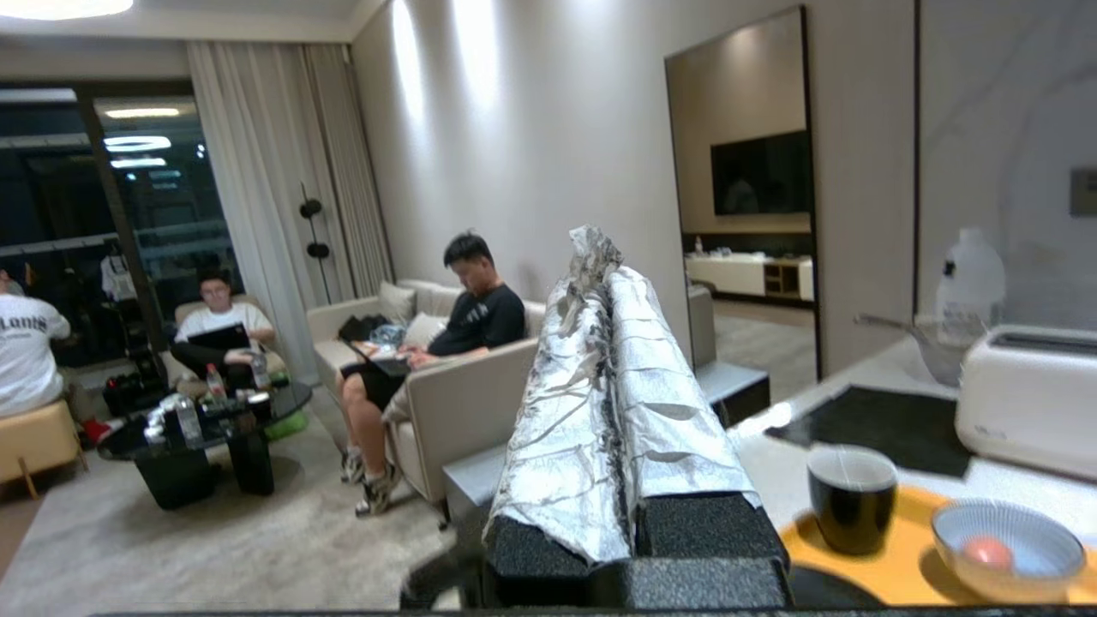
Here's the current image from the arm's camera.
| the mug at pixel <852, 498> longest visible dimension | 12.3 cm |
| range to the mug at pixel <852, 498> | 59.7 cm |
